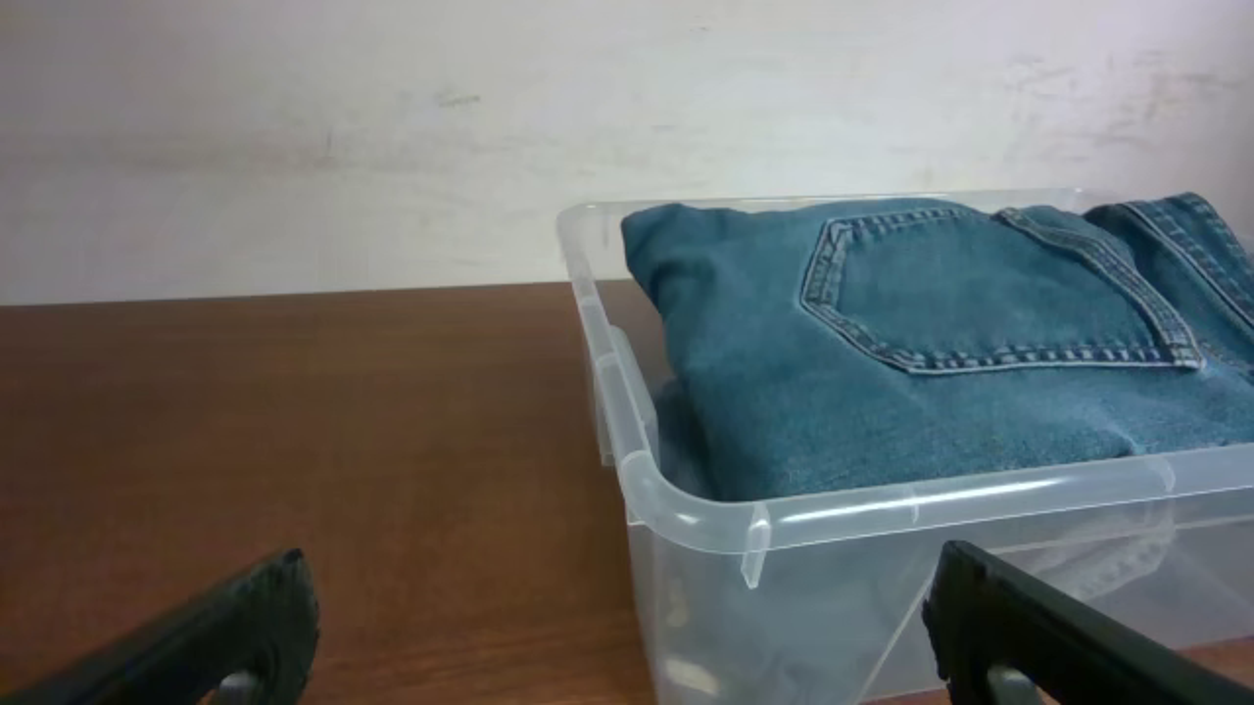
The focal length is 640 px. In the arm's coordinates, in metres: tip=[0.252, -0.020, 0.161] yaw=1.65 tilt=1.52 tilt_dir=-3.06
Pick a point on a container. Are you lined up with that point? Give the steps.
Container: pixel (755, 568)
Where the gripper would land if lowered vertically: below the image
Error right in the image ≈ 0.038 m
Error up in the image ≈ 0.058 m
Image right, in the arm's axes = (cos(yaw), sin(yaw)) = (cos(1.65), sin(1.65)) = (-0.079, 0.997)
Image up, in the arm's axes = (-sin(yaw), cos(yaw)) = (-0.997, -0.079)
Move = error right × image right + error up × image up = 0.038 × (-0.079, 0.997) + 0.058 × (-0.997, -0.079) = (-0.061, 0.033) m
Goal = tip + move = (0.252, -0.020) + (-0.061, 0.033) = (0.191, 0.013) m
Length of the move = √((-0.061)² + 0.033²) = 0.069 m
Lined up (within 0.02 m)? 0.069 ≥ 0.02, so no
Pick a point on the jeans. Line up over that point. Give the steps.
Jeans: pixel (941, 335)
Where the gripper would land if lowered vertically: below the image
Error right in the image ≈ 0.144 m
Error up in the image ≈ 0.190 m
Image right, in the arm's axes = (cos(yaw), sin(yaw)) = (cos(1.65), sin(1.65)) = (-0.079, 0.997)
Image up, in the arm's axes = (-sin(yaw), cos(yaw)) = (-0.997, -0.079)
Move = error right × image right + error up × image up = 0.144 × (-0.079, 0.997) + 0.190 × (-0.997, -0.079) = (-0.201, 0.129) m
Goal = tip + move = (0.252, -0.020) + (-0.201, 0.129) = (0.051, 0.109) m
Length of the move = √((-0.201)² + 0.129²) = 0.239 m
Lined up to begin with (within 0.02 m)? 0.239 ≥ 0.02, so no
